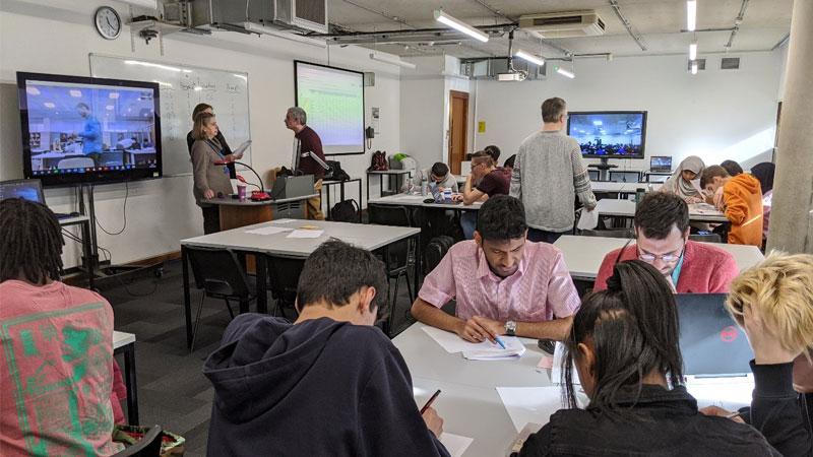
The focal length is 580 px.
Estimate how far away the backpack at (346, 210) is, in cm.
609.8
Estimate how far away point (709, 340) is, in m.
1.724
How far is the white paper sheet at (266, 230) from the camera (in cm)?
445.3
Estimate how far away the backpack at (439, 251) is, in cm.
410.2
